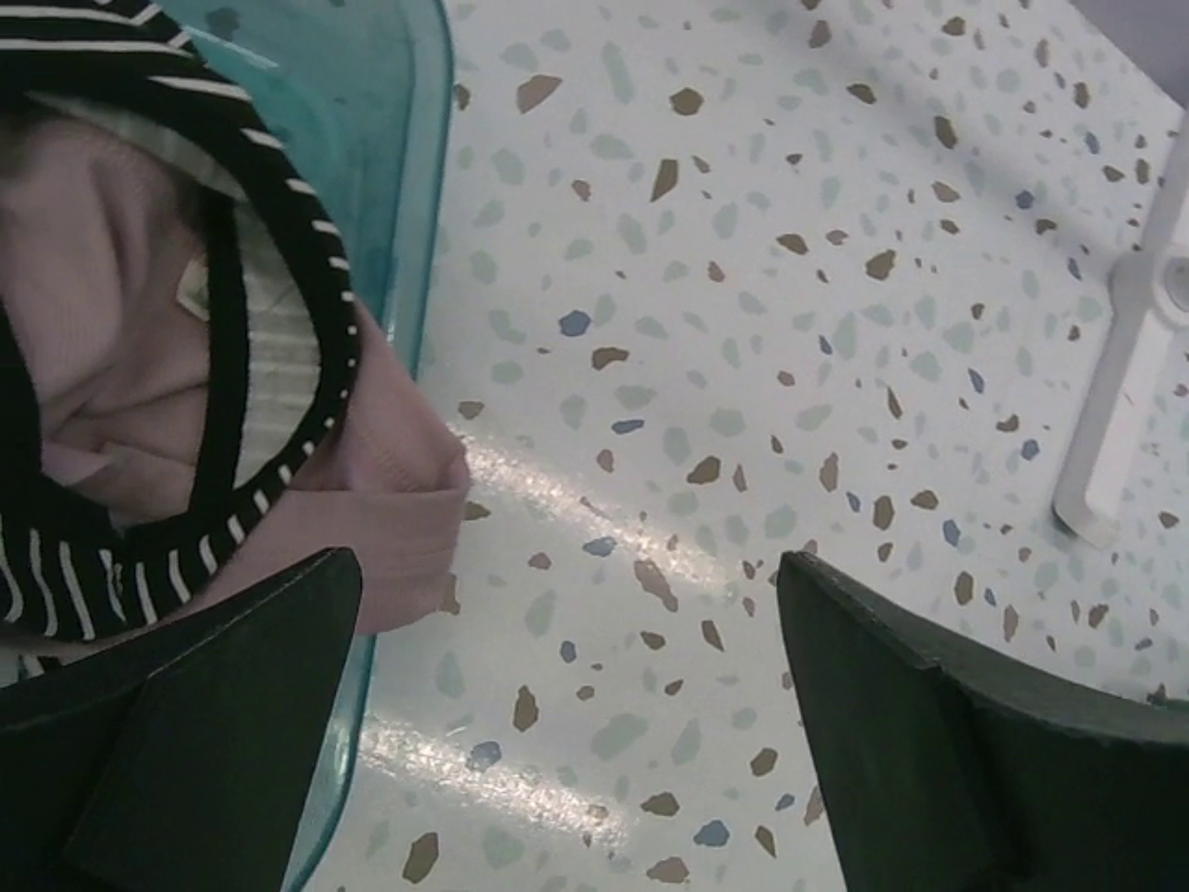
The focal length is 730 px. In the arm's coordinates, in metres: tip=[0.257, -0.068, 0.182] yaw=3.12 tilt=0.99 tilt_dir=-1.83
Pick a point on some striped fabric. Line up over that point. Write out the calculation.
Striped fabric: pixel (80, 580)
Spot straight below the gripper: (444, 549)
Gap right in the image ≈ -0.103 m
Gap up in the image ≈ -0.004 m
Image right, in the arm's axes = (cos(yaw), sin(yaw)) = (cos(3.12), sin(3.12)) = (-1.000, 0.022)
Image up, in the arm's axes = (-sin(yaw), cos(yaw)) = (-0.022, -1.000)
Move = gap right * image right + gap up * image up = -0.103 * (-1.000, 0.022) + (-0.004) * (-0.022, -1.000) = (0.103, 0.002) m
Goal = tip + move = (0.257, -0.068) + (0.103, 0.002) = (0.360, -0.066) m
Distance to move = sqrt(0.103^2 + 0.002^2) = 0.103 m
Lined up before the move (within 0.02 m)? 0.103 >= 0.02, so no
